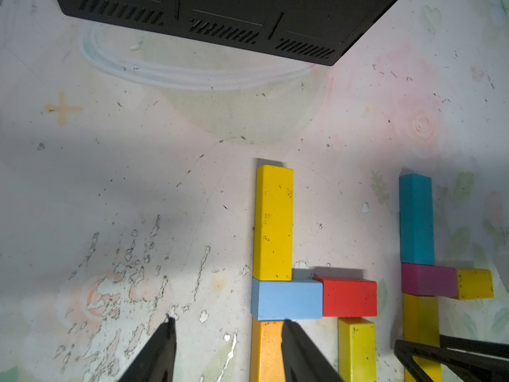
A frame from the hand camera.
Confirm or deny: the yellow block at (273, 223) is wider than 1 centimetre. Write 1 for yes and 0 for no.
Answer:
1
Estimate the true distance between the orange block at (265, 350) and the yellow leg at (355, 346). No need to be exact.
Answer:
Roughly 9 centimetres
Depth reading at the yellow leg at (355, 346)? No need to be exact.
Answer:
Roughly 19 centimetres
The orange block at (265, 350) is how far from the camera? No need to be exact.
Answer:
Roughly 17 centimetres
